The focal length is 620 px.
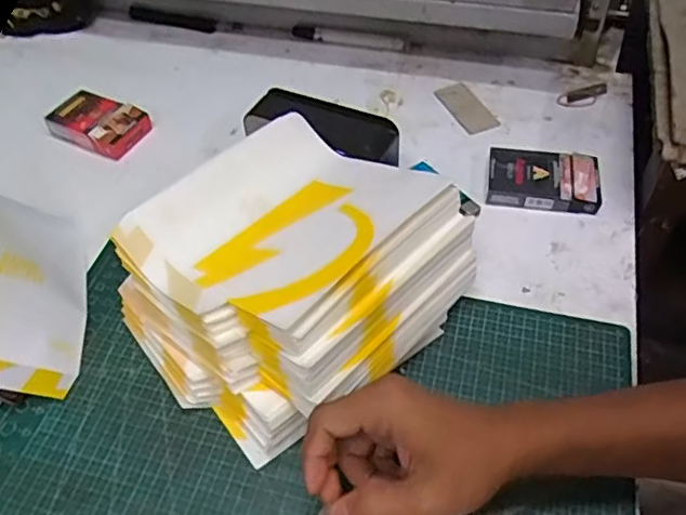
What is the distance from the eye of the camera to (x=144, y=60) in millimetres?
769

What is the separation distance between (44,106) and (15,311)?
1.121 feet

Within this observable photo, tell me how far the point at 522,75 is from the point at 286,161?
34.9cm

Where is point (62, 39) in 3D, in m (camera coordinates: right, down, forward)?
(-0.366, -0.284, 0.808)

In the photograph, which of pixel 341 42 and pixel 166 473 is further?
pixel 341 42

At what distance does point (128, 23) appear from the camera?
82.3 cm

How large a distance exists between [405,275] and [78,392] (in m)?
0.26

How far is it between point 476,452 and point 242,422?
17.3 cm

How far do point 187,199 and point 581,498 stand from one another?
34.9 centimetres

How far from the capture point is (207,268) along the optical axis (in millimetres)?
441

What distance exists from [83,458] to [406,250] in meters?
0.27

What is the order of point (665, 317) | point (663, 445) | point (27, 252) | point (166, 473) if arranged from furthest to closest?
point (665, 317) → point (27, 252) → point (166, 473) → point (663, 445)

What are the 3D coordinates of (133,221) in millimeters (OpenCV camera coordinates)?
(-150, -26, 445)

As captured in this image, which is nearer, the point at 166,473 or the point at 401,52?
the point at 166,473

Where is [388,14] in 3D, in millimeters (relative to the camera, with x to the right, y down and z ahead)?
(51, -268, 685)

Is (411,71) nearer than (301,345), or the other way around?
(301,345)

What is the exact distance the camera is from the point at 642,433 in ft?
1.16

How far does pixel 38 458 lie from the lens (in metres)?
0.43

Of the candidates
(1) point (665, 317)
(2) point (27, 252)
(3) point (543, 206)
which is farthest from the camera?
(1) point (665, 317)

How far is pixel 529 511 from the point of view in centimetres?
39.7

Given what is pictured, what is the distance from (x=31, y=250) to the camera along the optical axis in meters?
0.52

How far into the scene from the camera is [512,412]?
14.64 inches

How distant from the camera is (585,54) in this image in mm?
724
